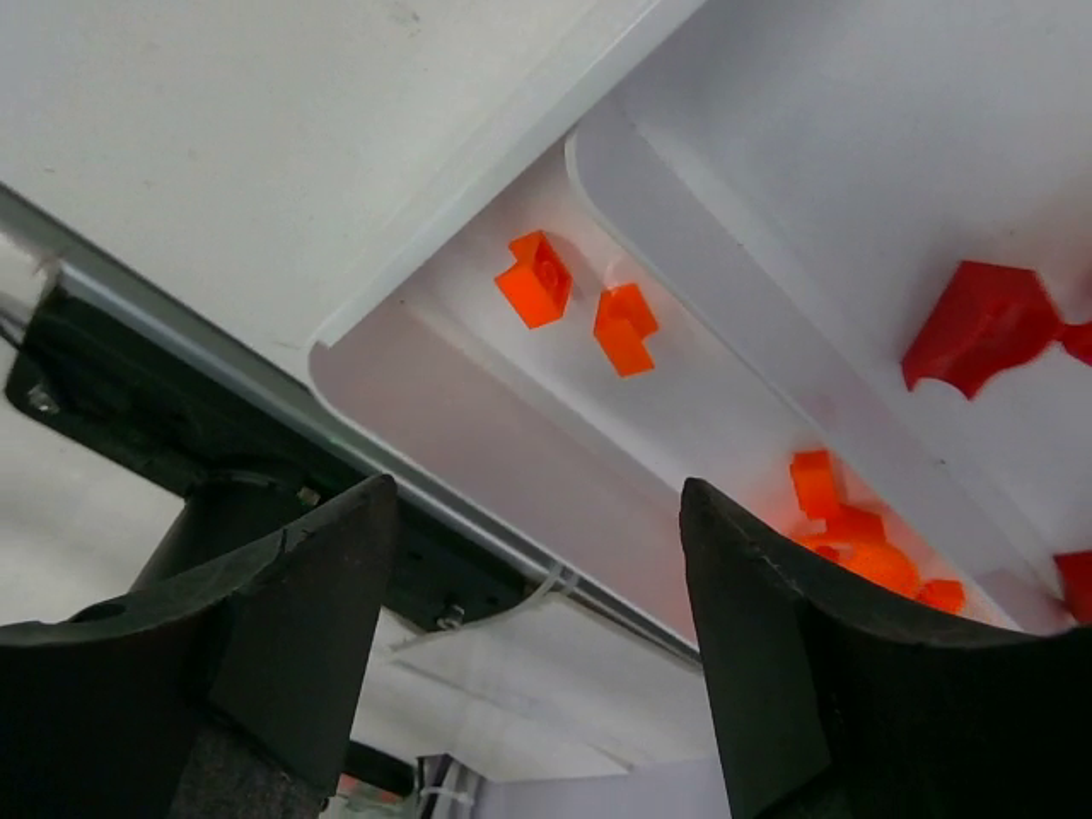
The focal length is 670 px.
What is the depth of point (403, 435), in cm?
16.7
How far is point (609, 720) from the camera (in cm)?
37.6
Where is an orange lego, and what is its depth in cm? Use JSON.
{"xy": [536, 285], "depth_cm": 15.5}
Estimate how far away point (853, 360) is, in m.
0.165
